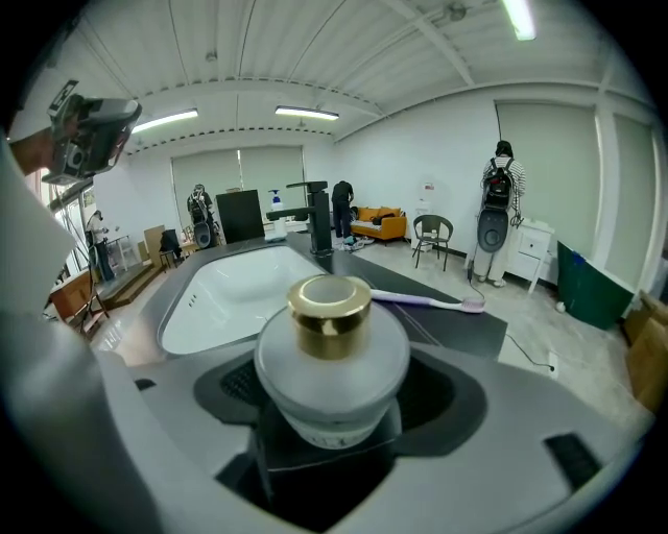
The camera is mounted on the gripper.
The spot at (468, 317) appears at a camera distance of 0.15 metres.
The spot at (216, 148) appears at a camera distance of 2.75 metres.
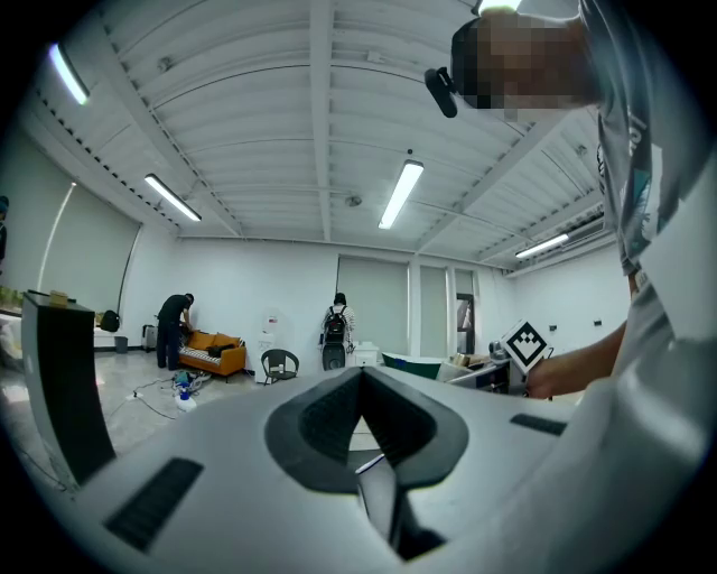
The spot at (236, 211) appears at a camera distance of 2.43 metres.
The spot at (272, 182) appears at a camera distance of 1.88 metres.
